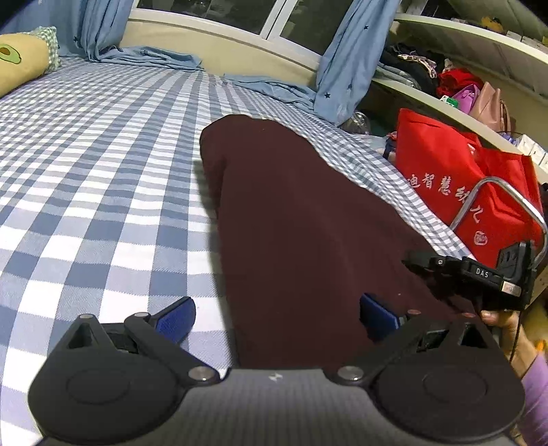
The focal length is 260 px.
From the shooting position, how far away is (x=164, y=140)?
350 mm

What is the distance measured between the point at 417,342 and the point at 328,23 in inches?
70.62

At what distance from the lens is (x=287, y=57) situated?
122.9cm

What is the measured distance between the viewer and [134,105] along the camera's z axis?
0.428m

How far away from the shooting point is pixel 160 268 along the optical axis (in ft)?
0.603

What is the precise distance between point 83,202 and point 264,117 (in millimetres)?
634

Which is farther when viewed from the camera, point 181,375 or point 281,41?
point 281,41

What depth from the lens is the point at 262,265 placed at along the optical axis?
175mm

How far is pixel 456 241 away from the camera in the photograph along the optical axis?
1.837 ft

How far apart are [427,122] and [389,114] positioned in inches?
34.48

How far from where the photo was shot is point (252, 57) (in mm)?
1181

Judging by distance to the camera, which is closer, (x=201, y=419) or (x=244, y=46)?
(x=201, y=419)

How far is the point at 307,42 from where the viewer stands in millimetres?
1238

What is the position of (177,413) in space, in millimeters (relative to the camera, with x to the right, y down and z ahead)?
(-22, 39, 43)

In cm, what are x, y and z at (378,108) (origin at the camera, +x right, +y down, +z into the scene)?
(63.4, -80.7, 135.2)

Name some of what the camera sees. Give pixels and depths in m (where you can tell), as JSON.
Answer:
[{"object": "blue-and-white checked bedsheet", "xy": [103, 178], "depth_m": 0.231}, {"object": "shelf", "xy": [422, 95], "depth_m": 0.920}, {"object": "red tote bag", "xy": [456, 178], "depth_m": 0.561}, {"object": "dark maroon garment", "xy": [301, 220]}, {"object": "yellow avocado-print bolster", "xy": [17, 62]}]

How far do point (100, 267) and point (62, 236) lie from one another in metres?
0.053

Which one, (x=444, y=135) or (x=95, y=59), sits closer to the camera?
(x=444, y=135)
